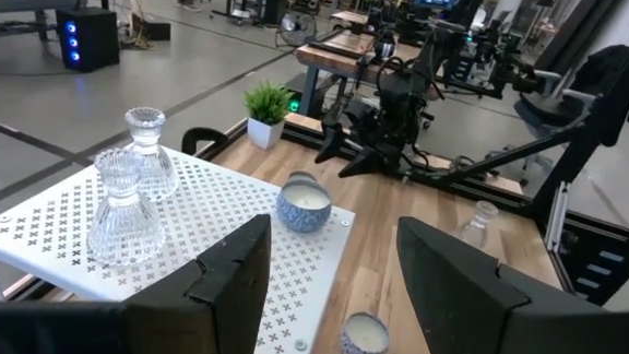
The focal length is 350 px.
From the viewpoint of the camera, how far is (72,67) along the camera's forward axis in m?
3.161

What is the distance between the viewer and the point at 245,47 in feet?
15.642

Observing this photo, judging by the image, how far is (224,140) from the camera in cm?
80.2

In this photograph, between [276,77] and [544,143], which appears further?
[276,77]

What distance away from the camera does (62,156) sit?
81.20 inches

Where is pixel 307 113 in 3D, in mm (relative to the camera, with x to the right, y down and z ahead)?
(-44, -377, 2088)

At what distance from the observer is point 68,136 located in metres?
2.262

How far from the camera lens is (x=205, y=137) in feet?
2.583

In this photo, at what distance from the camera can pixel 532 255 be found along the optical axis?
721 millimetres

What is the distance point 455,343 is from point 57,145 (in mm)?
2649

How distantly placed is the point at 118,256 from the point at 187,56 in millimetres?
4265

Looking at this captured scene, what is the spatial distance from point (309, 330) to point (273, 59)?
4.679 m

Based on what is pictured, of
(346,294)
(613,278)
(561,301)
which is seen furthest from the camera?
(613,278)

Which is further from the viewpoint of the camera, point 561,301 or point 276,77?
point 276,77

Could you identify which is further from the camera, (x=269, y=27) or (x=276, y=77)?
(x=269, y=27)

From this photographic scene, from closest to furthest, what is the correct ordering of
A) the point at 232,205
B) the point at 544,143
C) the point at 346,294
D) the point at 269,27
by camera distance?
1. the point at 232,205
2. the point at 346,294
3. the point at 544,143
4. the point at 269,27

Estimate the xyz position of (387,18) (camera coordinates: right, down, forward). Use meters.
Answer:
(0.383, -0.842, 1.877)

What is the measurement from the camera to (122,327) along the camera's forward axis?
35 millimetres

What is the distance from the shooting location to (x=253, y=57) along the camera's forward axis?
4530 mm

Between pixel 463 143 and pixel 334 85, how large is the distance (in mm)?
1273

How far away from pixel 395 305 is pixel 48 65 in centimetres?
382.1

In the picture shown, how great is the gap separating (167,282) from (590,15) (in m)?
5.558

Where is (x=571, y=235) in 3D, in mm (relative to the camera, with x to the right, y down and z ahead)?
(599, 136, 835)
